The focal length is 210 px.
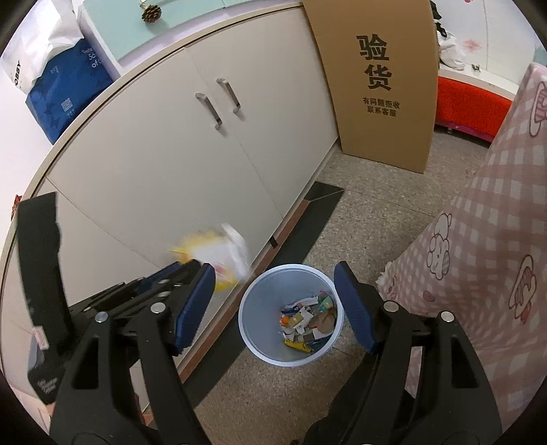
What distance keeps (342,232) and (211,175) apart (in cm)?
52.9

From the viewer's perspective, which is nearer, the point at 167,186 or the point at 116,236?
the point at 116,236

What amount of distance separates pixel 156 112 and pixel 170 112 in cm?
3.3

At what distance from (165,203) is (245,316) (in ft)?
1.073

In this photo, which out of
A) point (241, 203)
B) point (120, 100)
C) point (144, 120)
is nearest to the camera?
point (120, 100)

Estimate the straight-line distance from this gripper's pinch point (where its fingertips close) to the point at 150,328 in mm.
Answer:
86

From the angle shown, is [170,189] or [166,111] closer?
[166,111]

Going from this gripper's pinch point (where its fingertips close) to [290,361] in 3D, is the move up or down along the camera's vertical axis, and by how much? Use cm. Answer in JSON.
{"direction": "down", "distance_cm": 27.9}

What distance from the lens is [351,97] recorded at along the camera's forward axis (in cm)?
72.6

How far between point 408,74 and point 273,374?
1111 millimetres

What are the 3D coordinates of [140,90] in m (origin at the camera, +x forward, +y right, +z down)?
(0.292, -0.257, -0.229)

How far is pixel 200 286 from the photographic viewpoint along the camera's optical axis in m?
0.090

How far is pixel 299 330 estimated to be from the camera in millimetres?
572

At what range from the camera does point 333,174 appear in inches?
37.97

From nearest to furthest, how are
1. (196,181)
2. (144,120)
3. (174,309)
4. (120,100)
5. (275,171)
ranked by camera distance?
1. (174,309)
2. (120,100)
3. (144,120)
4. (196,181)
5. (275,171)

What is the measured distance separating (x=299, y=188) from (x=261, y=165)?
26.0 centimetres

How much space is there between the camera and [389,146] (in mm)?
803

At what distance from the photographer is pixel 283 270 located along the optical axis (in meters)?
0.509

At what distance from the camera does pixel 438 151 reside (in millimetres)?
814

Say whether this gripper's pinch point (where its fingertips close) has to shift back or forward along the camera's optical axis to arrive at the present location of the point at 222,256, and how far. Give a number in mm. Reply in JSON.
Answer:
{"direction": "forward", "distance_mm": 87}

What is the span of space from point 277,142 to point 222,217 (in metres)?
0.294

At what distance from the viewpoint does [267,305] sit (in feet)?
1.870

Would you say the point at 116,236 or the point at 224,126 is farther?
the point at 224,126

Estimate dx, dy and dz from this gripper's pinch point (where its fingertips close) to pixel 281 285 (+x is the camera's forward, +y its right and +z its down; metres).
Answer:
(0.430, 0.016, 0.170)

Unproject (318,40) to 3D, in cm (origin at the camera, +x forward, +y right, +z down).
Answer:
(58.1, 16.0, -62.8)

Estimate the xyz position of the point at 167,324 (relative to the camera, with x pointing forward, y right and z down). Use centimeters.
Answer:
(6.2, -4.0, 4.2)

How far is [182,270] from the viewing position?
0.163m
